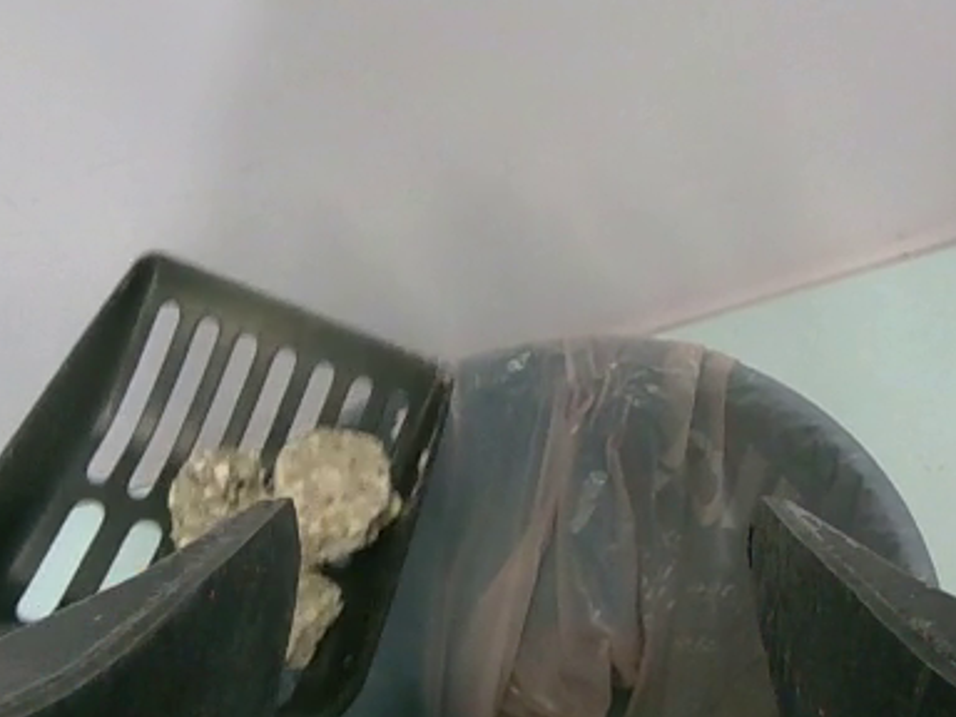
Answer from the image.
Is the bagged bin at <576, 581> less than 110 mm from where the fingers end? Reply YES or NO.
Answer:
NO.
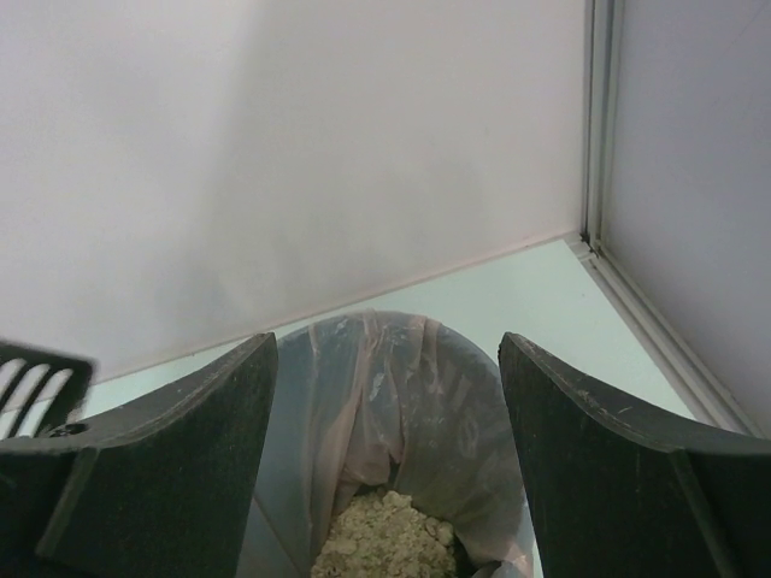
Is the bagged bin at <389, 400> less than 100 mm from where the fingers end? Reply YES or NO.
Answer:
NO.
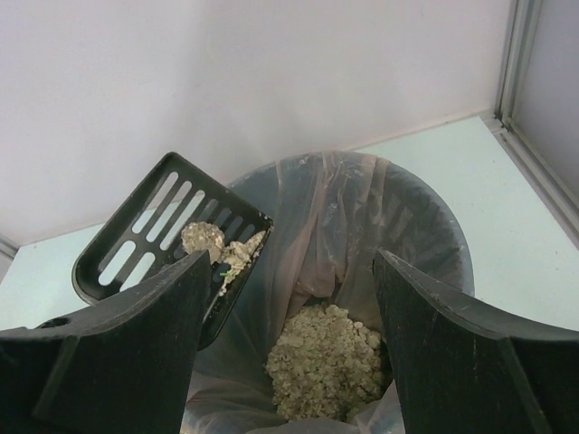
Is the bagged bin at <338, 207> less than 100 mm from where the fingers end? Reply YES or NO.
Answer:
NO.
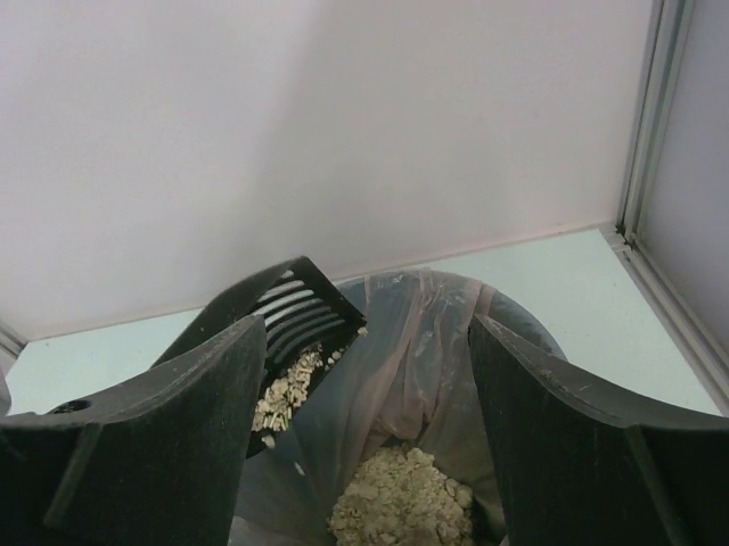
Is the bagged bin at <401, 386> less than 580 mm from where the fingers end? Reply YES or NO.
Answer:
YES.
